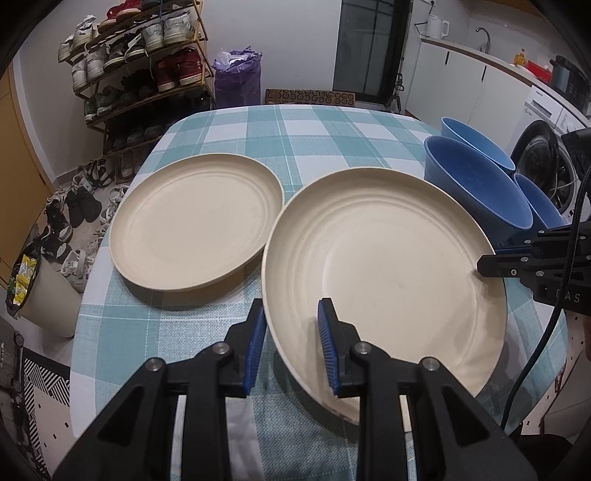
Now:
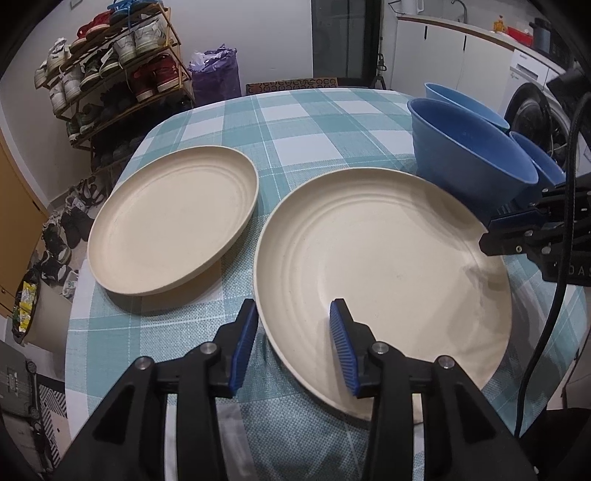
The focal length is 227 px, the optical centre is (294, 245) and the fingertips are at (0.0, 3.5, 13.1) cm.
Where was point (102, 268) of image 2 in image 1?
[123, 258]
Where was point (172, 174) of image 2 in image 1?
[196, 175]
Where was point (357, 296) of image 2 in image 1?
[359, 299]
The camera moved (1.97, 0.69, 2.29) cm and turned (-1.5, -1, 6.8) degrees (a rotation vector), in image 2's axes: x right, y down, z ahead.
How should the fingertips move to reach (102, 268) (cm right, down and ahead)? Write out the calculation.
Same point in image 1: (123, 258)
Lens distortion: too large to triangulate
Depth ~ 16.0 cm
Right of the camera ~ -18.4 cm
Down from the camera ~ 2.1 cm
Offset = (right, down, depth) - fingertips = (-18.4, 2.1, 16.0) - (0.0, 3.5, 13.1) = (-18.4, -1.4, 2.9) cm
If I closed now, would that point be between the fingertips? no
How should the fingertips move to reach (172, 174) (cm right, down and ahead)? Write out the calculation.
Same point in image 1: (196, 175)
Lens distortion: too large to triangulate
Depth ~ 24.7 cm
Right of the camera ~ -15.4 cm
Down from the camera ~ -9.1 cm
Offset = (right, down, depth) - fingertips = (-15.4, -9.1, 24.7) - (0.0, 3.5, 13.1) = (-15.4, -12.6, 11.6) cm
If I closed now, would that point be between the fingertips? no
